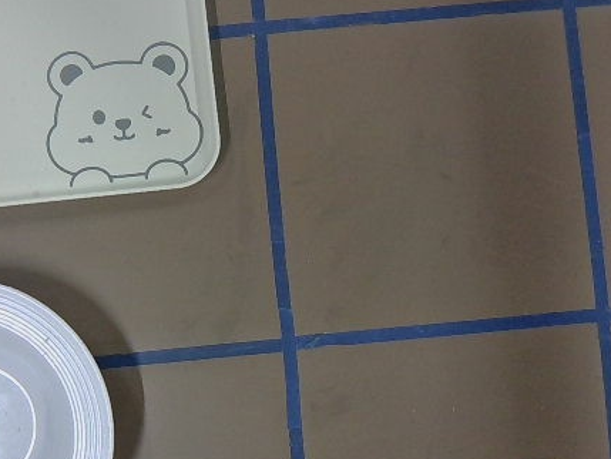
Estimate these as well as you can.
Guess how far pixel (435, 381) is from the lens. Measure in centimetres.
49.9 centimetres
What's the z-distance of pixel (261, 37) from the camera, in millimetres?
500 millimetres
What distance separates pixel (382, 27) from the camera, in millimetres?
508 millimetres
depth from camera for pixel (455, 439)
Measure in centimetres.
49.8 centimetres
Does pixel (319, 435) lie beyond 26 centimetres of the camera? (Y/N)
Y
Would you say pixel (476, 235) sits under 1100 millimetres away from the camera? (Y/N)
Y
